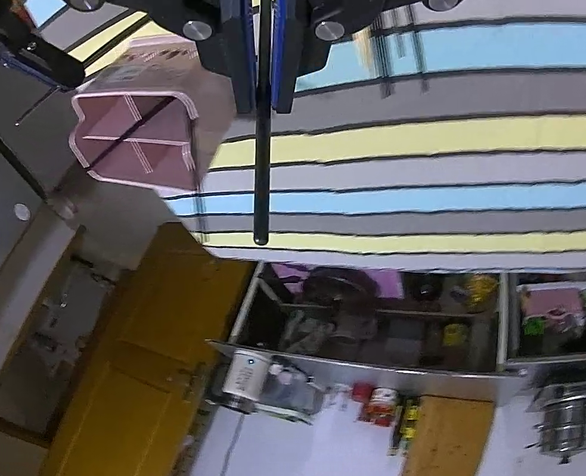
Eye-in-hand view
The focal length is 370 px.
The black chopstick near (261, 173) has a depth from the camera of 108 millimeters.
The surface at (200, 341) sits 1581 millimeters from the camera.
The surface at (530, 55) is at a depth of 253 millimeters.
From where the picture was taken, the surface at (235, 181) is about 532 millimeters away.
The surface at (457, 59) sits 286 millimeters from the camera.
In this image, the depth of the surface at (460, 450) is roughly 1170 millimeters.
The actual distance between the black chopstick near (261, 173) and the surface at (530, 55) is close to 308 millimeters.
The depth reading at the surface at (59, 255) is 2668 millimeters.
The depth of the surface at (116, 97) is 361 millimeters.
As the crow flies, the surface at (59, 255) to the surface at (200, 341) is 1923 millimeters.
